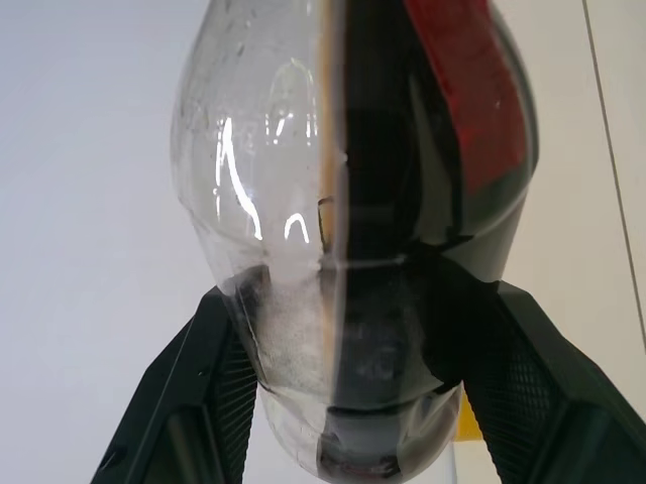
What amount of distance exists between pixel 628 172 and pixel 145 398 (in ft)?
1.114

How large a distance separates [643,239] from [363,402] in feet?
0.963

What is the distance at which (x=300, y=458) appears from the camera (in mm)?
96

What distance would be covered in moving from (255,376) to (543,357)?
52 mm

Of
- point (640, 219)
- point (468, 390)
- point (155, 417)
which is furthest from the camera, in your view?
point (640, 219)

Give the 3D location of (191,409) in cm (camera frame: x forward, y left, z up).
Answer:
(6.1, 2.0, -2.6)

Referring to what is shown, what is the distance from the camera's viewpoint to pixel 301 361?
0.239 feet

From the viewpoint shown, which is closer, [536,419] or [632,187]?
[536,419]

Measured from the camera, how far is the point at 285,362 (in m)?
0.074

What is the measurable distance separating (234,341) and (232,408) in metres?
0.012

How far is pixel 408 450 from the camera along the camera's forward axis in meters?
0.086

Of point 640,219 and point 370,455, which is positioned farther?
point 640,219

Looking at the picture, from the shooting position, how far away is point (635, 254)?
0.279 m

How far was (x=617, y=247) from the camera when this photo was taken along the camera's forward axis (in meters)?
0.295

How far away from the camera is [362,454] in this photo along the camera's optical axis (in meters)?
0.084

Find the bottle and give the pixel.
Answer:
[363, 232]

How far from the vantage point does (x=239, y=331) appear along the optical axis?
2.96 inches

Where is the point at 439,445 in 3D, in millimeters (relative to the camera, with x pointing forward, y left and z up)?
(95, -28, -49)
